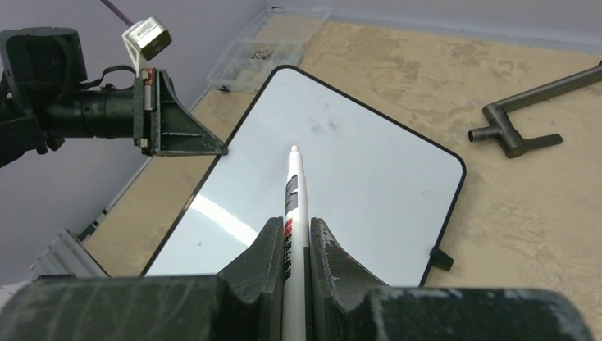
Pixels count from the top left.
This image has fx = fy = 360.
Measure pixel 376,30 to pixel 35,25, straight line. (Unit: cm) 63.0 cm
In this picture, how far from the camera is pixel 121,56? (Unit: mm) 730 mm
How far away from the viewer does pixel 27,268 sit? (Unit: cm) 73.4 cm
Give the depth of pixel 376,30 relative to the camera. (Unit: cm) 73.8 cm
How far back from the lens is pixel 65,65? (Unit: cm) 36.8 cm
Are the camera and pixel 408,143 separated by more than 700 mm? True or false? false
